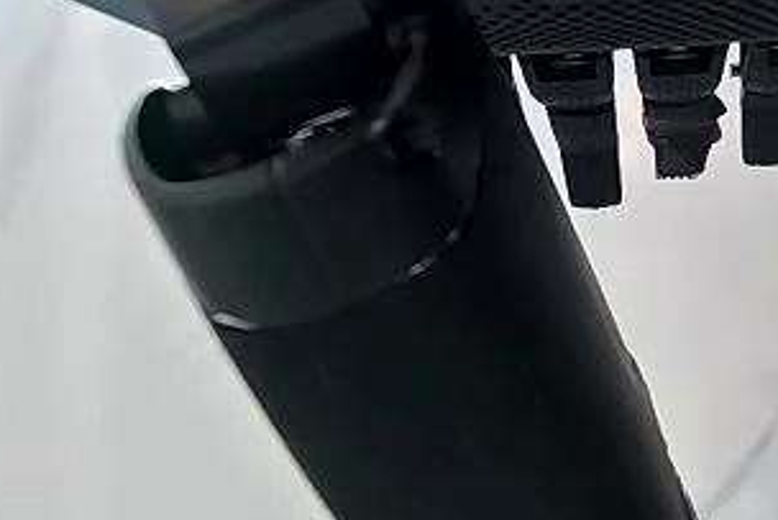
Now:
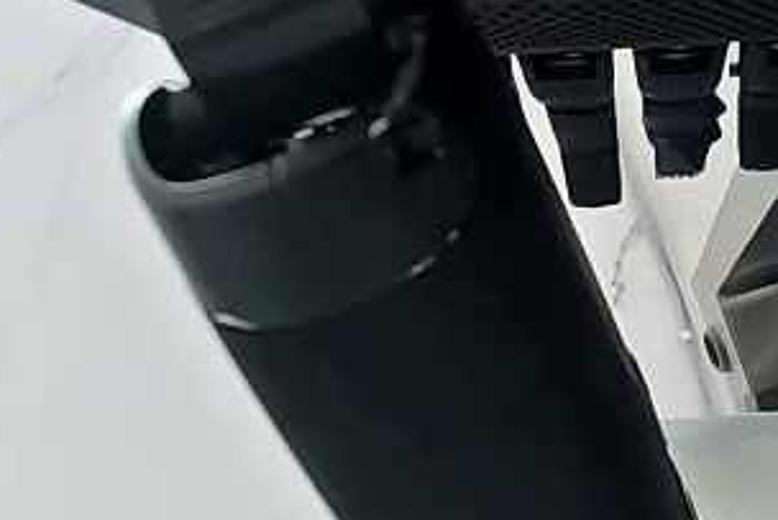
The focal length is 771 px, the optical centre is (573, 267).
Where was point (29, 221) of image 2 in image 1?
hidden
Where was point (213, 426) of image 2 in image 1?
hidden
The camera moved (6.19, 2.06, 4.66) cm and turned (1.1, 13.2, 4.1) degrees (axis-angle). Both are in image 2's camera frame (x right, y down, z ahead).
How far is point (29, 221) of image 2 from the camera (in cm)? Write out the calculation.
Match in image 1: hidden, so can't triangulate
Estimated depth ≈ 57.8 cm
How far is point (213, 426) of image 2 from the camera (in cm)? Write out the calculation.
Match in image 1: hidden, so can't triangulate
Estimated depth ≈ 55.0 cm
